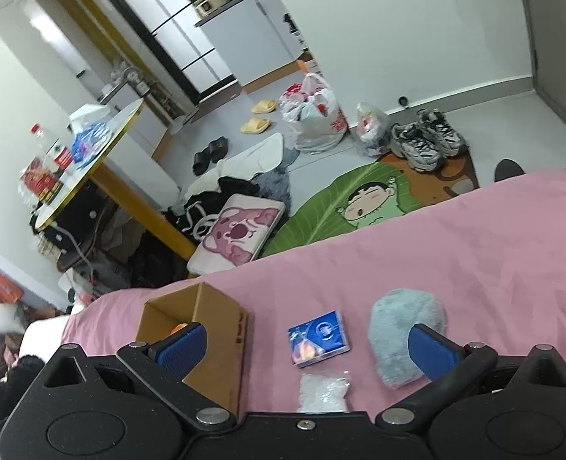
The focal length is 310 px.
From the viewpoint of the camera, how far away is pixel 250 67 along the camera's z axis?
2.23m

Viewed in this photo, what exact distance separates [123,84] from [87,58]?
0.54m

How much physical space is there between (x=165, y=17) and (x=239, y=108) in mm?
1271

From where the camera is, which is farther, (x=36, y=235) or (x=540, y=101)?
(x=36, y=235)

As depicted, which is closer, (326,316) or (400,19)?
(326,316)

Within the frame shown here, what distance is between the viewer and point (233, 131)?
2.07 metres

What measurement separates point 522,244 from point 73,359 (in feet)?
1.31

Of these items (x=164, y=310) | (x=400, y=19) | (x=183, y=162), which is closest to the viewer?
(x=164, y=310)

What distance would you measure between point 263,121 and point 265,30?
83.3 centimetres

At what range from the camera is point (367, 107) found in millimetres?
1077

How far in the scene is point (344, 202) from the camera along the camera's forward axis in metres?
1.13

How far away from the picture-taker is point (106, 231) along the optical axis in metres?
1.50

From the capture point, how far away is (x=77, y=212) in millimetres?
1241

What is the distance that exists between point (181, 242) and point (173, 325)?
76.2 centimetres

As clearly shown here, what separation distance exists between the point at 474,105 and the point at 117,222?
1.86 metres

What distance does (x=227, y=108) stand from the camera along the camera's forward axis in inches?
96.70

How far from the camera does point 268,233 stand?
1.17 meters

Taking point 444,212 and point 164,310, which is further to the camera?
point 164,310

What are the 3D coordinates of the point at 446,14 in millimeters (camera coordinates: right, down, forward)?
(580, -817, 841)

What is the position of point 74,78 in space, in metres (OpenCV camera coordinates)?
(-1.131, -0.827, 1.274)

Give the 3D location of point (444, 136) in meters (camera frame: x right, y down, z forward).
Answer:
(0.557, -0.338, 0.963)

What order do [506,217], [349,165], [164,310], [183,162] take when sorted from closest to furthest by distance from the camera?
[506,217], [164,310], [349,165], [183,162]

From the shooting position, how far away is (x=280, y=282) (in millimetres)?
463
